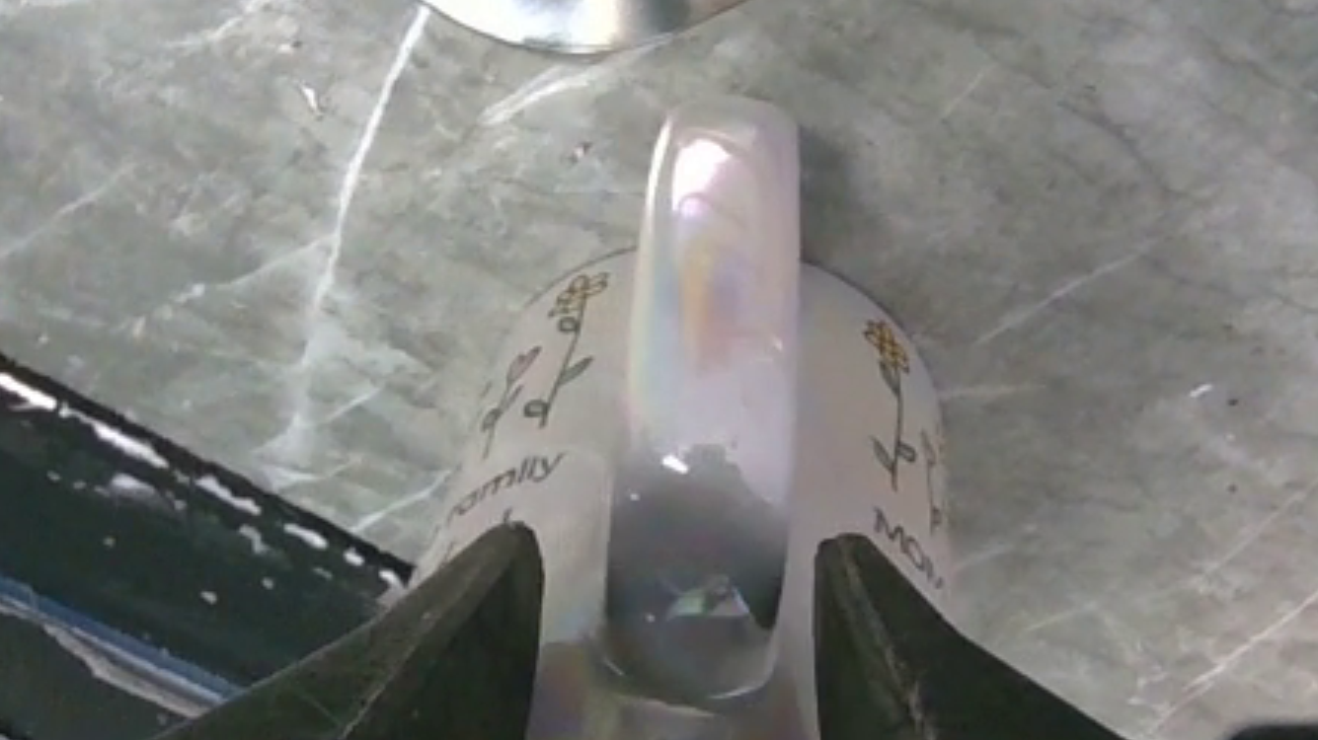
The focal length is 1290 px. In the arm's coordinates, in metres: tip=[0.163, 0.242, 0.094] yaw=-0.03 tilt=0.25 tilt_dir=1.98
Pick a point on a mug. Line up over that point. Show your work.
Mug: at (706, 430)
Where the gripper would land: (675, 554)
Gap right in the picture ≈ 0.004 m
Gap up in the picture ≈ 0.021 m
Picture right, in the arm's axes = (cos(yaw), sin(yaw)) = (cos(-0.03), sin(-0.03)) = (1.000, -0.030)
Picture up, in the arm's axes = (-sin(yaw), cos(yaw)) = (0.030, 1.000)
Move = gap right × picture right + gap up × picture up = 0.004 × (1.000, -0.030) + 0.021 × (0.030, 1.000) = (0.005, 0.021) m
Goal = tip + move = (0.163, 0.242) + (0.005, 0.021) = (0.168, 0.263) m
Length of the move = √(0.005² + 0.021²) = 0.022 m
Lined up already (within 0.02 m)? 0.022 ≥ 0.02, so no
